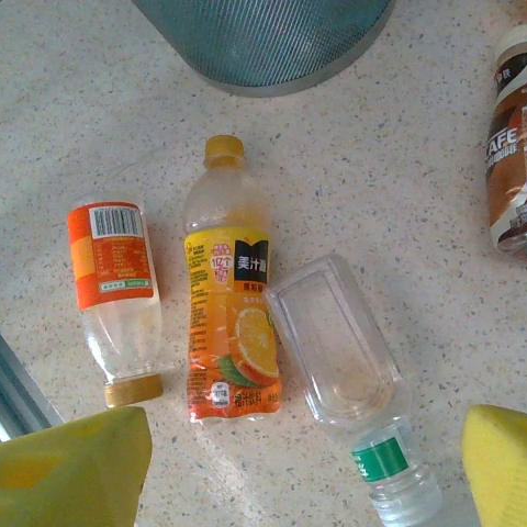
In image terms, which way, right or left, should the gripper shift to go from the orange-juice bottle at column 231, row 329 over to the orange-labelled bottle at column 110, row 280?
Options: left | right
left
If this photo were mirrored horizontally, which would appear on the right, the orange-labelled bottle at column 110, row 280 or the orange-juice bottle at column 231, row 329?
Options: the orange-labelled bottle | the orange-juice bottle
the orange-labelled bottle
